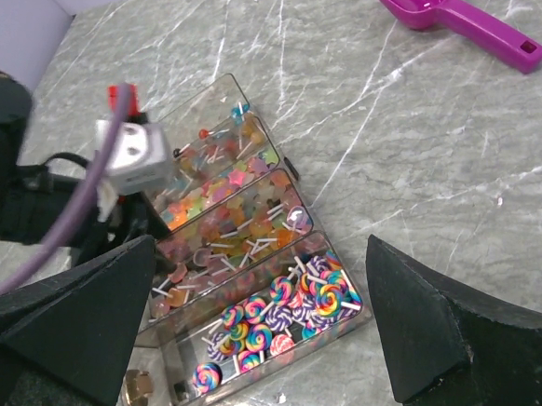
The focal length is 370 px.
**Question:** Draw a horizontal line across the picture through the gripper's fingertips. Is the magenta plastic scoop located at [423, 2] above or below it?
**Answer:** above

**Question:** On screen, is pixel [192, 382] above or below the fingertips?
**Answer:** below

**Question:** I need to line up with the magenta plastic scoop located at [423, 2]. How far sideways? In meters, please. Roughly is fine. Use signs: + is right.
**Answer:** 0.18

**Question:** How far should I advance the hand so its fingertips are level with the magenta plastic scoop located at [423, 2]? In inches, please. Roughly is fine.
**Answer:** 14

